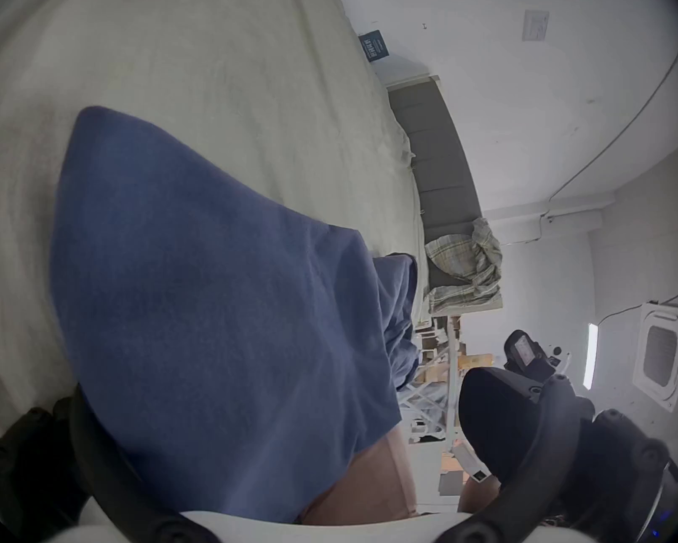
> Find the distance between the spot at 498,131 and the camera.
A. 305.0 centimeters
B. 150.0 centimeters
B
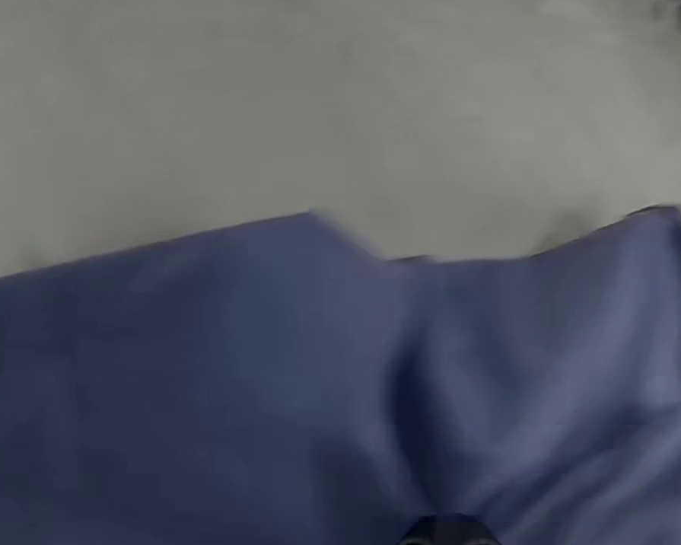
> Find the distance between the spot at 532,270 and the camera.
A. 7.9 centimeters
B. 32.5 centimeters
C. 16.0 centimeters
C
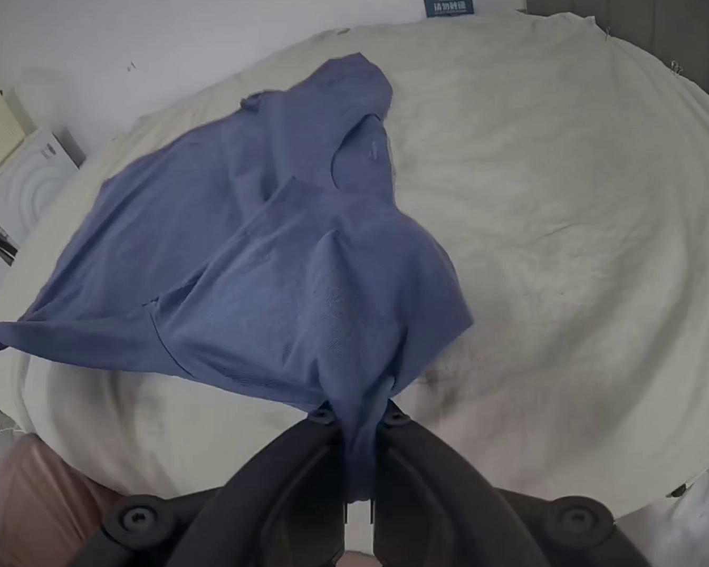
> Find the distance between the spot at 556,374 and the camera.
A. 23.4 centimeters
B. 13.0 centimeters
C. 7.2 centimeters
B
